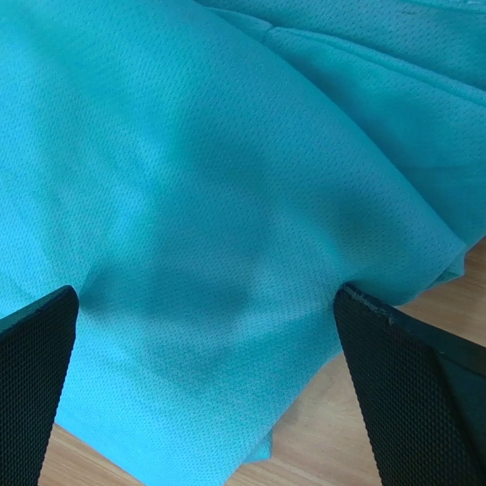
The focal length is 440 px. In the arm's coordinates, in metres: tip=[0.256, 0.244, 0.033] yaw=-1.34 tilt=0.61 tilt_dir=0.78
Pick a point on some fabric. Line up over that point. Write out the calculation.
Fabric: at (204, 159)
Going straight down, the gripper lands at: (210, 291)
Error right in the picture ≈ -0.001 m
Error up in the picture ≈ 0.045 m
Picture right, in the arm's axes = (cos(yaw), sin(yaw)) = (cos(-1.34), sin(-1.34)) = (0.229, -0.973)
Picture up, in the arm's axes = (-sin(yaw), cos(yaw)) = (0.973, 0.229)
Move = error right × picture right + error up × picture up = -0.001 × (0.229, -0.973) + 0.045 × (0.973, 0.229) = (0.044, 0.011) m
New position = tip + move = (0.256, 0.244) + (0.044, 0.011) = (0.300, 0.255) m
Distance to move = √(0.044² + 0.011²) = 0.045 m
Lined up before the move (within 0.02 m)? 0.045 ≥ 0.02, so no
